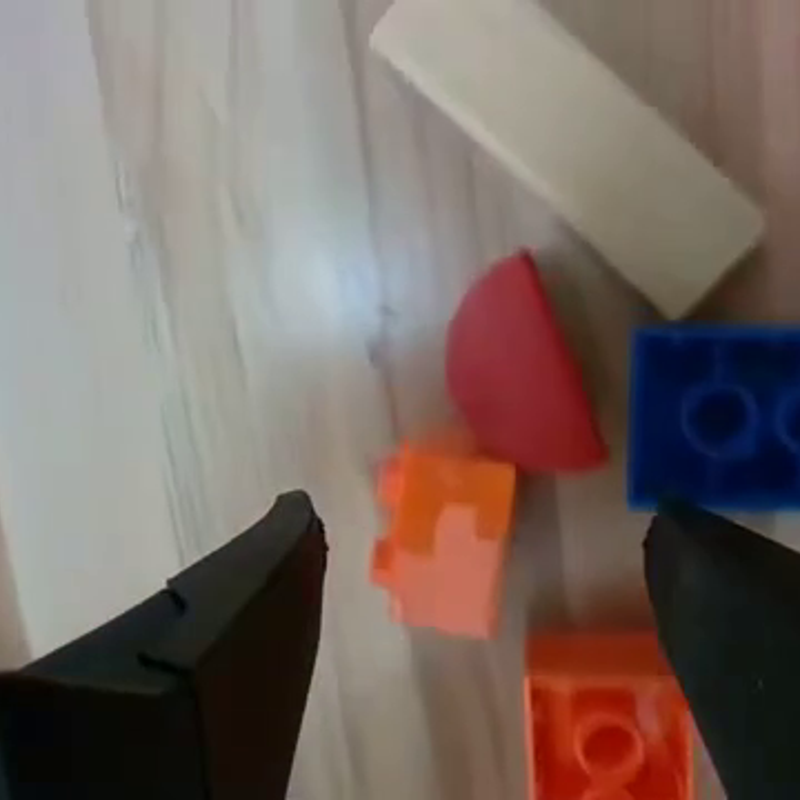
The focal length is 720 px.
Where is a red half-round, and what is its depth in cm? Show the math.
Location: (518, 367)
Opposite edges: (472, 285), (556, 471)
Size in the image = √((556 − 472)² + (471 − 285)²) = 204 px
True size ≈ 3.4 cm
Distance = focal length × true size ÷ size in the image = 720 × 3.4 ÷ 204 = 12.0 cm
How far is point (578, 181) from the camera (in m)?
0.125
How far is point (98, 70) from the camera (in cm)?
14.9
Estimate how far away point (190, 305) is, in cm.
15.5
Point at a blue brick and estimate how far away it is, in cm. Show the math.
Location: (781, 416)
Opposite edges: (780, 510), (783, 326)
Size in the image = √((783 − 780)² + (510 − 326)²) = 184 px
True size ≈ 3.1 cm
Distance = focal length × true size ÷ size in the image = 720 × 3.1 ÷ 184 = 12.1 cm
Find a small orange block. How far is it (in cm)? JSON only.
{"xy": [443, 552], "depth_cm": 12.3}
